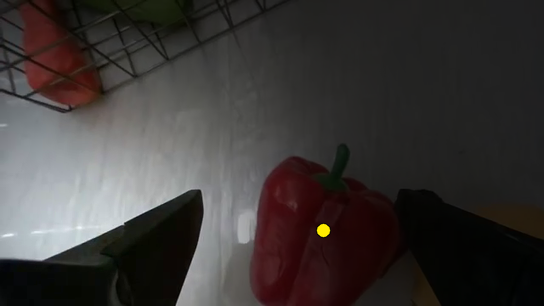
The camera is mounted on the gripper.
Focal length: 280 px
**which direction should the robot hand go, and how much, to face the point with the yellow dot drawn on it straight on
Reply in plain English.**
In the plane perpendicular to the gripper's axis, the tool must move to align with the point with the yellow dot drawn on it by 1.0 cm to the right and 1.1 cm down.

